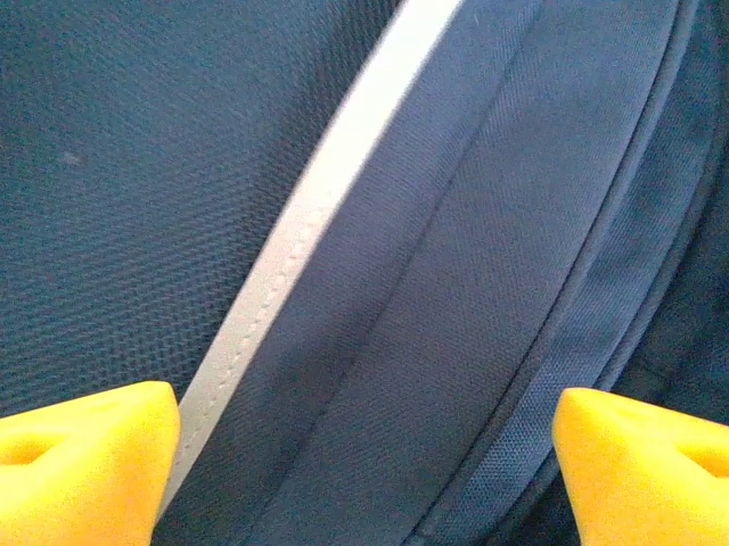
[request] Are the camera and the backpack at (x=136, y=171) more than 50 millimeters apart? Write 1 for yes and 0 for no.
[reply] 1
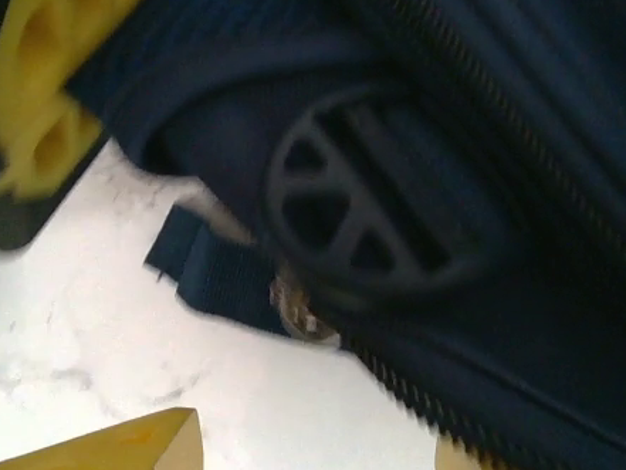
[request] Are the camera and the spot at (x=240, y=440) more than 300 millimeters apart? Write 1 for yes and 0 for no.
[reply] 0
